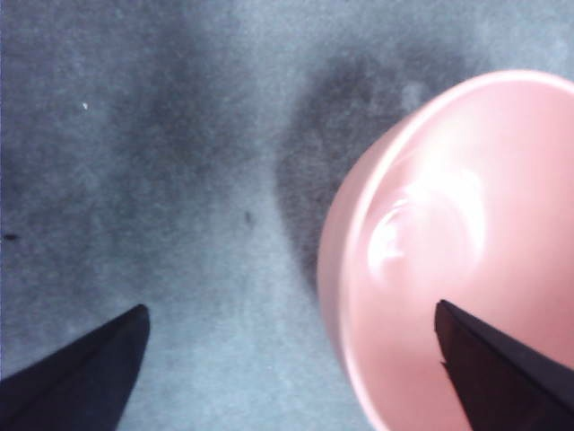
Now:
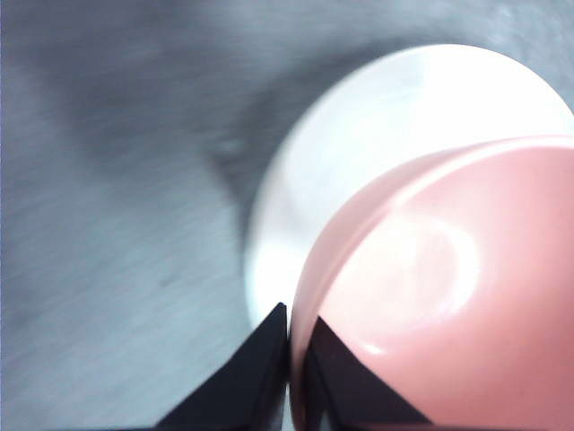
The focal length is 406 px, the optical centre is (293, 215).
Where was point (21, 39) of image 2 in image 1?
out of view
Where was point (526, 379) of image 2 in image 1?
out of view
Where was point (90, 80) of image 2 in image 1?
out of view
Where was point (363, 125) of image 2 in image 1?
out of view
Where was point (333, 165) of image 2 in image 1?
out of view
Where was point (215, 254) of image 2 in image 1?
out of view
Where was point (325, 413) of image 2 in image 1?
on the gripper
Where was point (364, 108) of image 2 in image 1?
out of view
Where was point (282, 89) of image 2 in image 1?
out of view
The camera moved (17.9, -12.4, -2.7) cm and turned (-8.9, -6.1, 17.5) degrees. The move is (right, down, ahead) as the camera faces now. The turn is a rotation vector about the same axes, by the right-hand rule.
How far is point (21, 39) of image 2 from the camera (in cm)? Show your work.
In image 1: out of view, so can't triangulate
Depth: about 17.3 cm
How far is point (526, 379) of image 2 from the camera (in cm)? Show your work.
In image 1: out of view, so can't triangulate
Depth: about 14.1 cm
